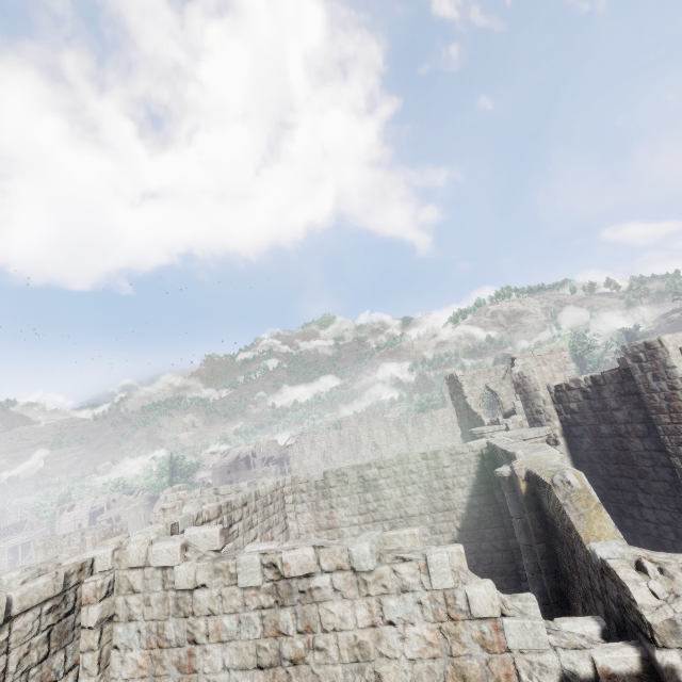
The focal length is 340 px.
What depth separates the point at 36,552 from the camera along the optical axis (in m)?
29.0

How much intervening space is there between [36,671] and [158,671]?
5.81ft

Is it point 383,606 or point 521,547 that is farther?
point 521,547

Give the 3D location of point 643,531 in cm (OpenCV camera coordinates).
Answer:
(1058, 666, 1194)

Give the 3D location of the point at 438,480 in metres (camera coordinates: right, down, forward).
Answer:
(4.03, 5.74, 14.08)

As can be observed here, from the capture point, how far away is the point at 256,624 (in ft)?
18.5

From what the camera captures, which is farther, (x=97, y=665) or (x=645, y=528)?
(x=645, y=528)

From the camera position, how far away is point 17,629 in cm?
522

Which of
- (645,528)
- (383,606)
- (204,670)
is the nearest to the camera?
(383,606)

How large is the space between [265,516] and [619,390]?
13861mm

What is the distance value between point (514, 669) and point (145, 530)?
800 cm

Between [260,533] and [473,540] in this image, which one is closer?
[260,533]

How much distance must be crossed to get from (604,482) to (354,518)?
388 inches

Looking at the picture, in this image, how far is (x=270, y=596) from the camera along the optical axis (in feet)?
18.6

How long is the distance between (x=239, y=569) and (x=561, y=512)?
21.7ft

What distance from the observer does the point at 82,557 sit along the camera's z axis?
22.1ft

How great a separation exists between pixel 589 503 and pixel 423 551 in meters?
3.96

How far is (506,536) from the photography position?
43.2ft

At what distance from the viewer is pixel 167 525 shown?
8352 mm

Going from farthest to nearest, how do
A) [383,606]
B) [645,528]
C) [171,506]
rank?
[171,506] → [645,528] → [383,606]

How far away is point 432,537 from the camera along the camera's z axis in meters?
13.8

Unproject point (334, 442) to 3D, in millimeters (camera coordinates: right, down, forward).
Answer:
(-1119, 16442, 55094)

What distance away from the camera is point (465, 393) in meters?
24.8
